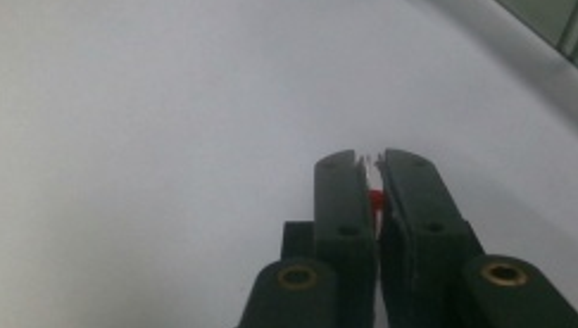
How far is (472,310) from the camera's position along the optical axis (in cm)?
6.4

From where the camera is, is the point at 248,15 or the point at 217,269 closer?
the point at 217,269

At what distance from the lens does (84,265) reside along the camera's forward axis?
0.13 meters

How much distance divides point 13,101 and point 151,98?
43 millimetres

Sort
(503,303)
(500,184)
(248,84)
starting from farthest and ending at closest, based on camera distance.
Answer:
(248,84) → (500,184) → (503,303)

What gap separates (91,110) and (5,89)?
0.03 meters

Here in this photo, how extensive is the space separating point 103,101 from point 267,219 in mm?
62

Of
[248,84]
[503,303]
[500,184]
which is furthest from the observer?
[248,84]

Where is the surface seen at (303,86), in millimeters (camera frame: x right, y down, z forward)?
(4, -21, 140)

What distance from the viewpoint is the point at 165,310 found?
0.12 metres

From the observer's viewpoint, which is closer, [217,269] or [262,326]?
[262,326]

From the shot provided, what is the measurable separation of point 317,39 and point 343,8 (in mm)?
13

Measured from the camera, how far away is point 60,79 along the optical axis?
15.6 centimetres

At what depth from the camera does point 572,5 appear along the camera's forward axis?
0.11m

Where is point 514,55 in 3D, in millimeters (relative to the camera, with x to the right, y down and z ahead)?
(59, -28, 132)

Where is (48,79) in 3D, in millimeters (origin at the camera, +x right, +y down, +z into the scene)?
(-71, -25, 157)

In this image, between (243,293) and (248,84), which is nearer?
(243,293)

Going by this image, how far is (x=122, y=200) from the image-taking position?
5.31 inches

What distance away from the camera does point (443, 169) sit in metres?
0.12

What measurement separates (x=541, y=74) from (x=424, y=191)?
0.07 metres

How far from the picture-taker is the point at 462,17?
5.49 inches

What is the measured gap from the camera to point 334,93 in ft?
0.45

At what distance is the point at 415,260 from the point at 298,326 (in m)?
0.02
